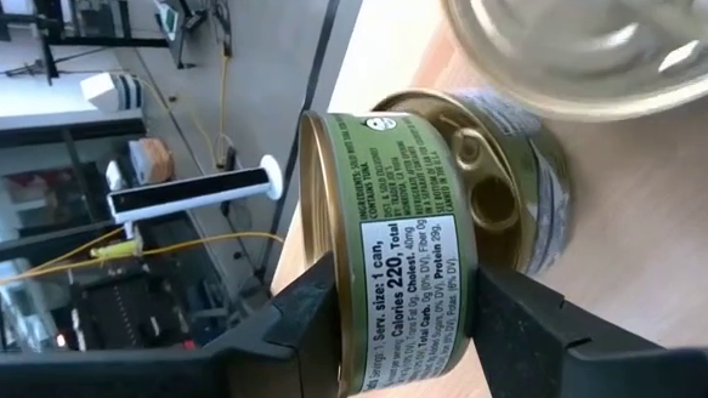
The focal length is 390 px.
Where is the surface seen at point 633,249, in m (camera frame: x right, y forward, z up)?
(0.085, 0.114, -0.015)

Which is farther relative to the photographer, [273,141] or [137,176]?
[137,176]

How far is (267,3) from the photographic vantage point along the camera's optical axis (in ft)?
7.10

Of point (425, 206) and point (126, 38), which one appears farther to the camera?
point (126, 38)

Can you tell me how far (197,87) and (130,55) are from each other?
1.18 meters

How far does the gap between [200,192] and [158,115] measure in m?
2.24

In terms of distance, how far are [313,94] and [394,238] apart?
2016 millimetres

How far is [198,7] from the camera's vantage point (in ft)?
9.36

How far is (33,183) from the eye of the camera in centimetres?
360.5

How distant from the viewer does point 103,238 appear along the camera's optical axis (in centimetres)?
321.2

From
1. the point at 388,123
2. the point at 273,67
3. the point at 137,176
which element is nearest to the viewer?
the point at 388,123

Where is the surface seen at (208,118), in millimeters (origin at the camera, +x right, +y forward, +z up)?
(-1179, 3252, 657)

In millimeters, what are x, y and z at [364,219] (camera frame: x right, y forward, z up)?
(2, 84, -4)

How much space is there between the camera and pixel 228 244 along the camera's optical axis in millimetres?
3414

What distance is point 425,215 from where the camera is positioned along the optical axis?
87mm

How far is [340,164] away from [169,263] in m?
2.33

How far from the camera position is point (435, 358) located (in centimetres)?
9.2

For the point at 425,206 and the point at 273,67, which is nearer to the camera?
the point at 425,206

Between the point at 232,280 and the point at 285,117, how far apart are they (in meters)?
1.59

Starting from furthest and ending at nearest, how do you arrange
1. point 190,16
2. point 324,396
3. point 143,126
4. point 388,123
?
point 143,126 → point 190,16 → point 388,123 → point 324,396

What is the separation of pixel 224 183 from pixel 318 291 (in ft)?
8.02

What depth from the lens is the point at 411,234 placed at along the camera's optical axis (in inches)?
3.35

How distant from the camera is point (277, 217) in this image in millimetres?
2663
